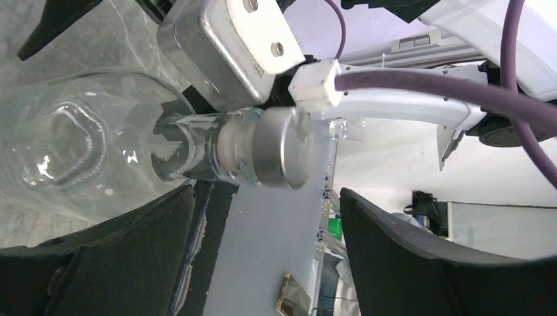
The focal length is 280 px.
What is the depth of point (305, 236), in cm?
69.8
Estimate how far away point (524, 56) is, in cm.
23.8
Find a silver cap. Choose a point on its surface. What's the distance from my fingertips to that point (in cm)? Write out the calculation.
Where the fingertips would meet: at (266, 193), depth ~ 14.9 cm
Silver cap: at (283, 134), depth ~ 9.8 cm
Forward = object depth - fingertip depth = 9.8 - 14.9 = -5.1 cm
Right of the fingertips ~ 0.8 cm
Down from the fingertips ~ -2.6 cm
Distance = sqrt(forward**2 + right**2 + down**2) = sqrt((-5.1)**2 + 0.8**2 + (-2.6)**2) = 5.8 cm
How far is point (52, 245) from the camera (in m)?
0.071
